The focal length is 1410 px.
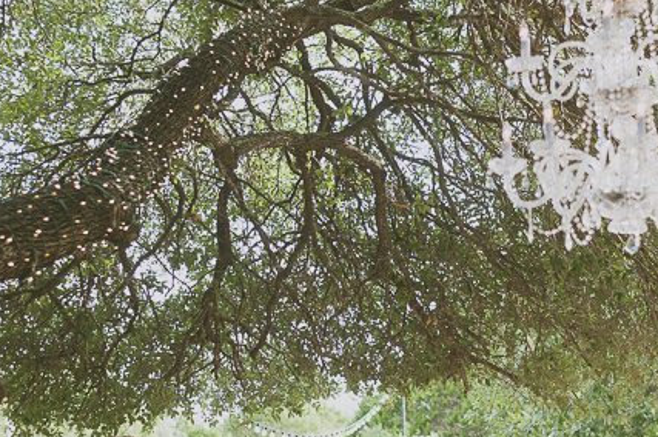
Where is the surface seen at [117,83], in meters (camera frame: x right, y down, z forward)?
(-1.72, -1.10, 11.75)

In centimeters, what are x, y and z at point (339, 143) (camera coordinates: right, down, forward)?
(8, -51, 972)

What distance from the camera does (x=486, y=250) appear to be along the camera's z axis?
9.95 metres

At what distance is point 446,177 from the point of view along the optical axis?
10.7m

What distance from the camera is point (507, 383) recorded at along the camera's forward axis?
1239 centimetres

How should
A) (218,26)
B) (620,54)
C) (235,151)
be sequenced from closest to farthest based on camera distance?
(620,54) < (235,151) < (218,26)

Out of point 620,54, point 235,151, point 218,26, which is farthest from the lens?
point 218,26

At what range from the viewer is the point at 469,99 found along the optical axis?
10.3 m

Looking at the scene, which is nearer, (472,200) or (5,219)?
(5,219)

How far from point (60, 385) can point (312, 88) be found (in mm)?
2932

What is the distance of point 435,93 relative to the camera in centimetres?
1073

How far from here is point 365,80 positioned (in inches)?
395

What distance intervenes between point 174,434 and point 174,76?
43.8 metres

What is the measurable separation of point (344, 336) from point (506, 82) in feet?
10.5

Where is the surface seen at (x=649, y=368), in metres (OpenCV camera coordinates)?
(2.65, 1.24, 11.51)

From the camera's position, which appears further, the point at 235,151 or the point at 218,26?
the point at 218,26

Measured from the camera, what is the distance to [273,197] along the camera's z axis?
13147 mm

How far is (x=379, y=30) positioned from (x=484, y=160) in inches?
88.7

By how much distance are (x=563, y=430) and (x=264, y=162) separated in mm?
11451

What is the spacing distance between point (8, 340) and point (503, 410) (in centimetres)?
1314

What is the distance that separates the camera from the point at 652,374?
1194cm

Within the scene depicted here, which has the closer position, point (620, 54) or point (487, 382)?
point (620, 54)

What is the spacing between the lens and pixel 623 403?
19.4 m
